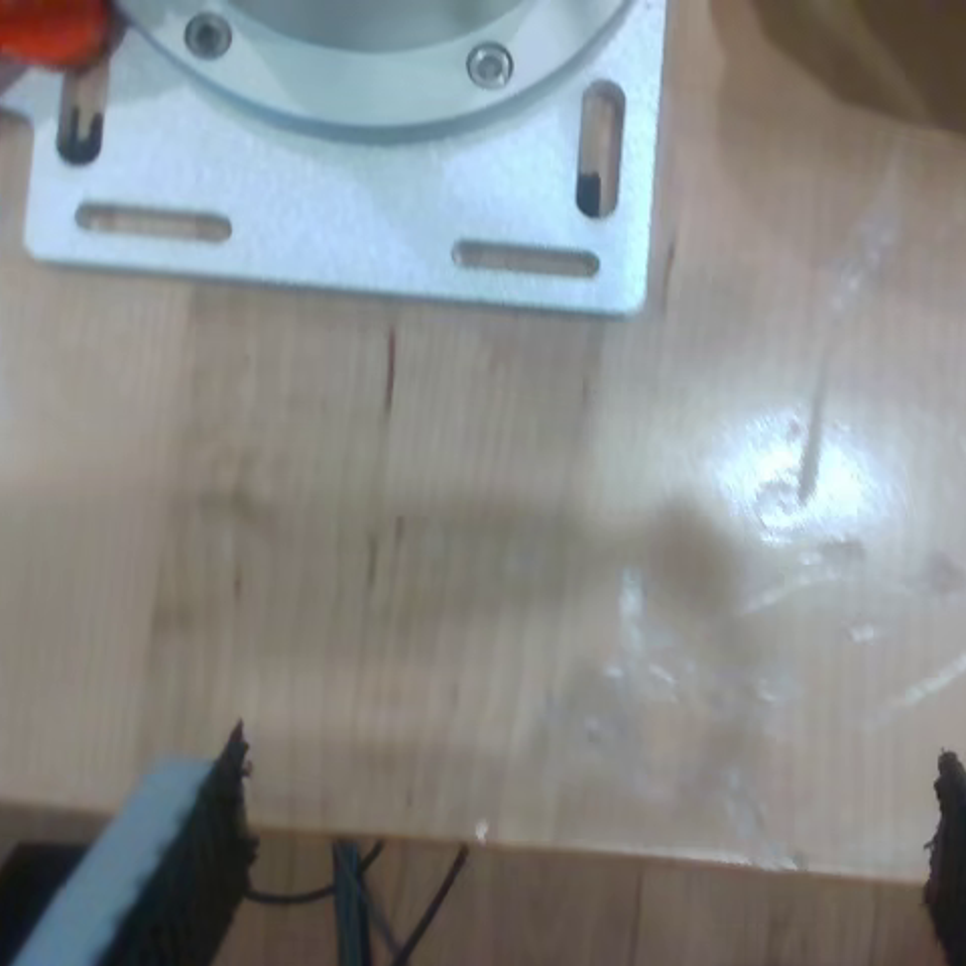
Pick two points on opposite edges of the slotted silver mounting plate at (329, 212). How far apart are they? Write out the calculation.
Actual span ≈ 12.8 cm
Edge pixels: (33, 157), (654, 157)
Span in the image = 654 − 33 = 621 px
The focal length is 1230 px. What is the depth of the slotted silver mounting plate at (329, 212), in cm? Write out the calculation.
Distance = focal length × actual span / span in the image = 1230 × 12.8 / 621 = 25.4 cm
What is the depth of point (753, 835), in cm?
26.9
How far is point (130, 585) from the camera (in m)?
0.259
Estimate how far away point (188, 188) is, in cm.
25.6
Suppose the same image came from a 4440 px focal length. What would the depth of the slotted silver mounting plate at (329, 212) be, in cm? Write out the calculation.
Distance = focal length × actual span / span in the image = 4440 × 12.8 / 621 = 91.5 cm
